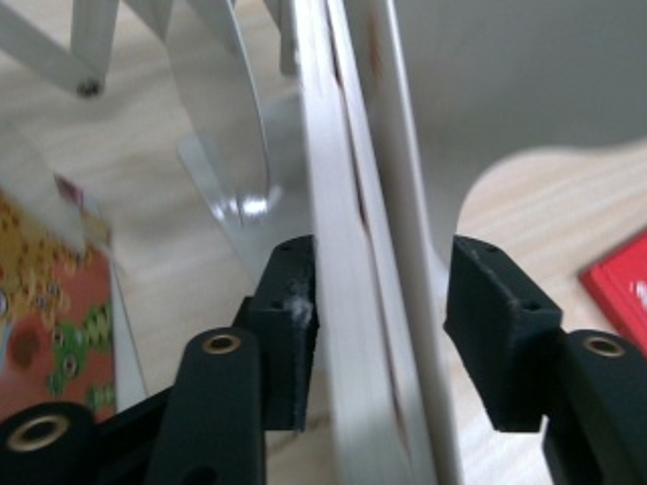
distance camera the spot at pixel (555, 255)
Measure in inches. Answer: 9.0
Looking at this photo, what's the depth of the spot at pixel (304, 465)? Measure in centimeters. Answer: 17.9
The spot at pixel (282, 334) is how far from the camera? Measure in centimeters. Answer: 7.5
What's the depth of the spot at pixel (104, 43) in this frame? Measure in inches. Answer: 6.7
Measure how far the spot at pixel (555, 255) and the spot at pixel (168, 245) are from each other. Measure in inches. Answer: 7.7
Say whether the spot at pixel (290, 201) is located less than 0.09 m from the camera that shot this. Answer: No.
